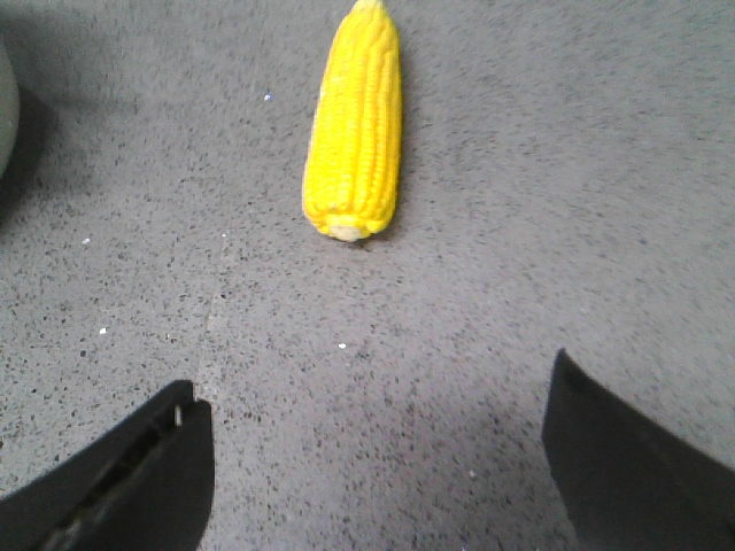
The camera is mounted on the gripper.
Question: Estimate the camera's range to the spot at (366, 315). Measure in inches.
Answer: 12.0

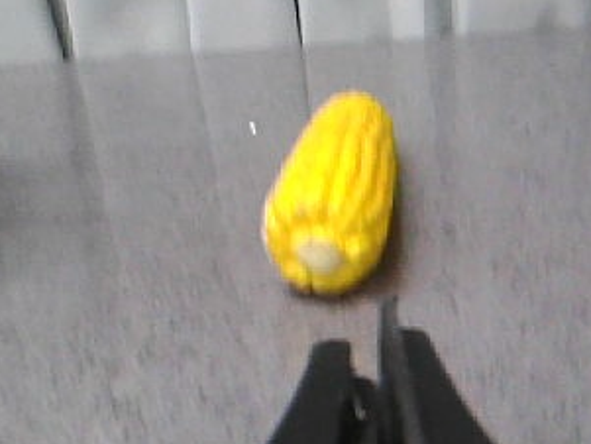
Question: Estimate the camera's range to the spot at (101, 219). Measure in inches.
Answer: 19.6

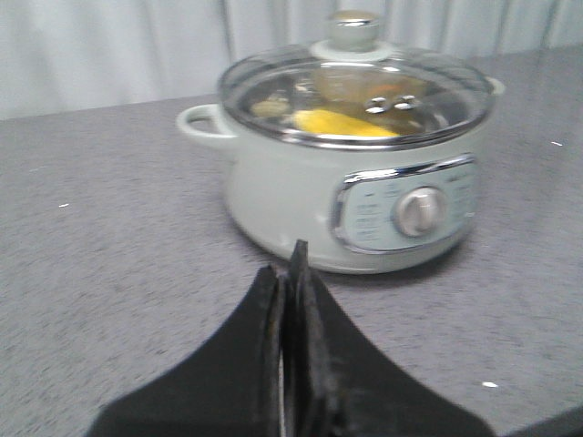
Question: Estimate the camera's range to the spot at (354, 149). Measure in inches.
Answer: 11.9

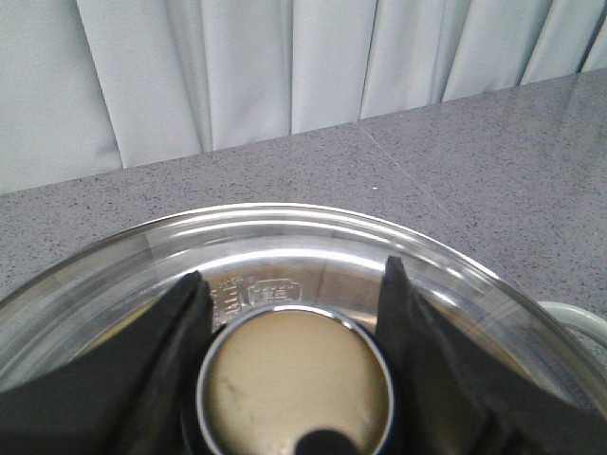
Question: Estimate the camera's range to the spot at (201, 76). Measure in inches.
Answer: 18.4

